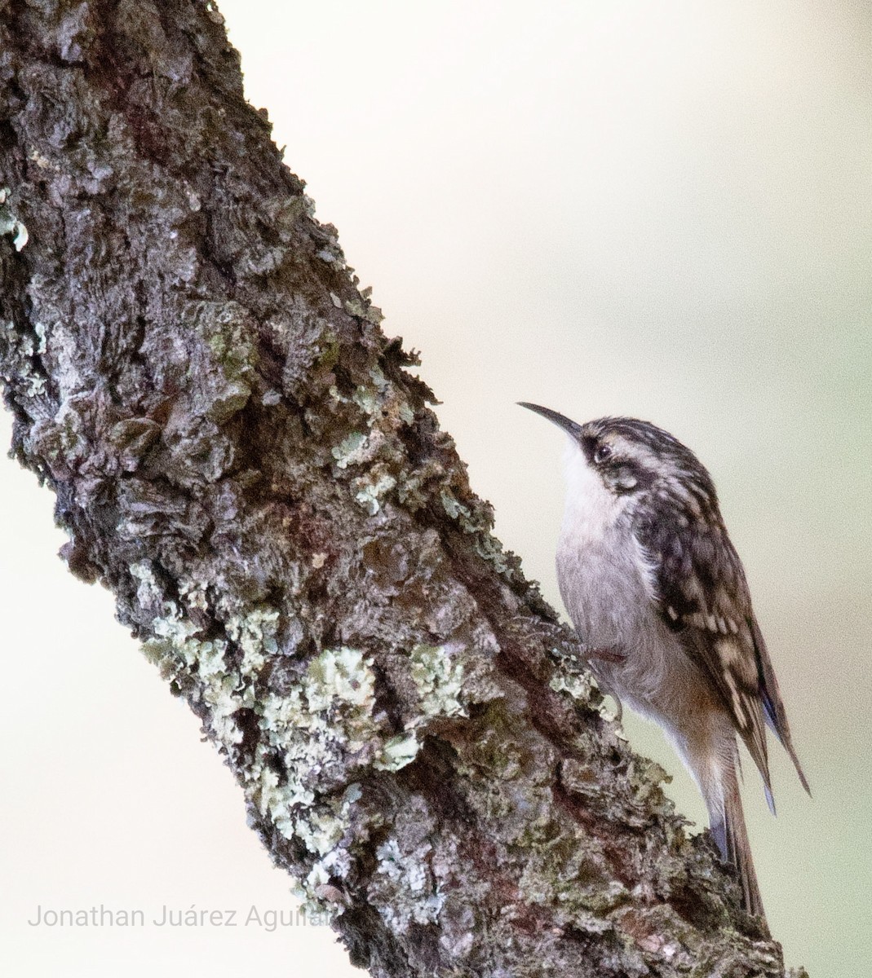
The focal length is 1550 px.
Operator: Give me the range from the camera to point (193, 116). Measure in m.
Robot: 0.25 m
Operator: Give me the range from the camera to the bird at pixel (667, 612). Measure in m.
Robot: 0.35 m
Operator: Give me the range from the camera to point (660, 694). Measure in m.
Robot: 0.35 m
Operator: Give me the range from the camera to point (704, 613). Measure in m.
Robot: 0.35 m
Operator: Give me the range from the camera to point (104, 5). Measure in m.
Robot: 0.25 m
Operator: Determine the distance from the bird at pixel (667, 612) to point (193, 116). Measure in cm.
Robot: 16 cm
